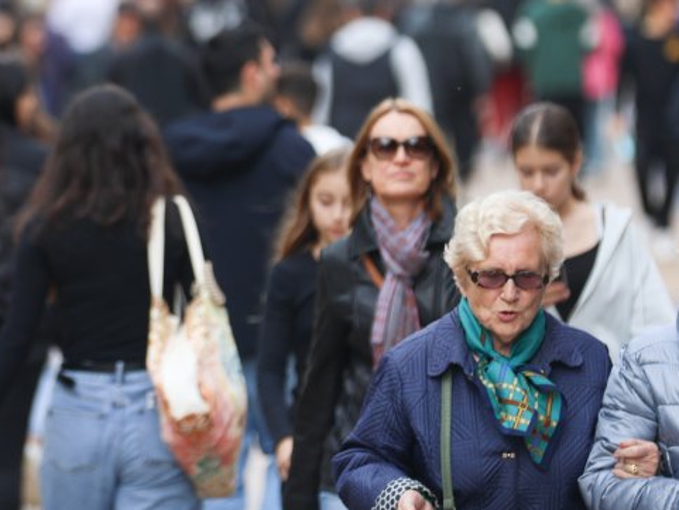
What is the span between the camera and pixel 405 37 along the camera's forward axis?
110ft

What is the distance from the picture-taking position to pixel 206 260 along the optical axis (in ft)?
38.8

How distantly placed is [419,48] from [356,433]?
80.8 feet

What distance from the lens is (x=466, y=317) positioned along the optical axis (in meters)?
9.19

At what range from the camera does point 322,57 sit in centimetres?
2852

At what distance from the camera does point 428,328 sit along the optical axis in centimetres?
936

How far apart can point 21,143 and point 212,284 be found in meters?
3.69

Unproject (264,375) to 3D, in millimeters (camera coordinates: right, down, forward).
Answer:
(-208, 333, 11758)

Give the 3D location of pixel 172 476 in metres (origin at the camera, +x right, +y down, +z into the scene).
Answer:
(-0.46, 0.61, 11.69)

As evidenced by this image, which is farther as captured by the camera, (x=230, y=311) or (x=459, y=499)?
(x=230, y=311)

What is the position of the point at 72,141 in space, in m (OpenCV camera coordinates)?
(-0.75, -0.32, 11.85)

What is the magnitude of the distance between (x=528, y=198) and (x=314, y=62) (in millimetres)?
21077

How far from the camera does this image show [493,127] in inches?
1761

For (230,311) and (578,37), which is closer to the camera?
(230,311)

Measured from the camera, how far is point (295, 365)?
12.6 m

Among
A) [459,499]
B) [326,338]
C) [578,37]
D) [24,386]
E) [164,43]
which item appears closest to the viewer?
[459,499]

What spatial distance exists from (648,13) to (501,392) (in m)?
23.4

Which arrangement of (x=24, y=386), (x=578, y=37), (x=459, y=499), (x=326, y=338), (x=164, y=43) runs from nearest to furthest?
(x=459, y=499)
(x=326, y=338)
(x=24, y=386)
(x=164, y=43)
(x=578, y=37)

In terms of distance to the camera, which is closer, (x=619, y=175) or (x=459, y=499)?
(x=459, y=499)

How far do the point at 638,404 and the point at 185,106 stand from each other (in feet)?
50.6

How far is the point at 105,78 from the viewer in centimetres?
2539

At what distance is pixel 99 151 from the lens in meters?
11.8

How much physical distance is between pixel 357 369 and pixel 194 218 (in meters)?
1.17
